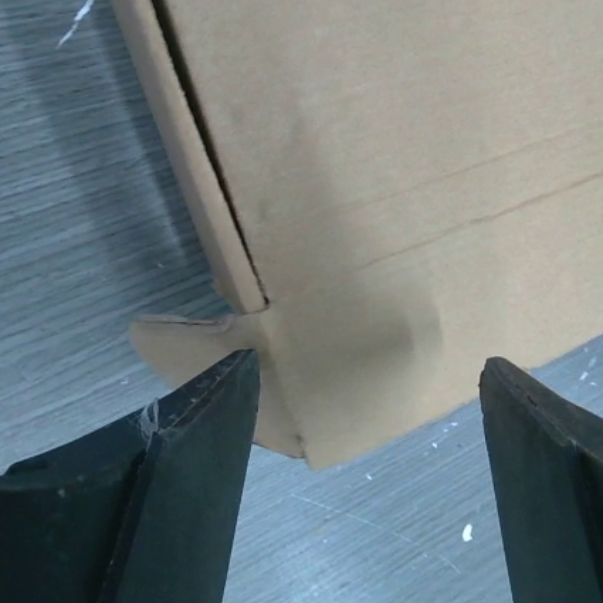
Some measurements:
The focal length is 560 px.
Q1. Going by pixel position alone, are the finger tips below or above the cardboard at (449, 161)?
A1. Below

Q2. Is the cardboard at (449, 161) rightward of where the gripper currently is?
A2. Yes

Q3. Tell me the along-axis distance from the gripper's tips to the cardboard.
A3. 4.9 centimetres

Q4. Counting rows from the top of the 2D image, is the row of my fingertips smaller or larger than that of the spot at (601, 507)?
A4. Smaller

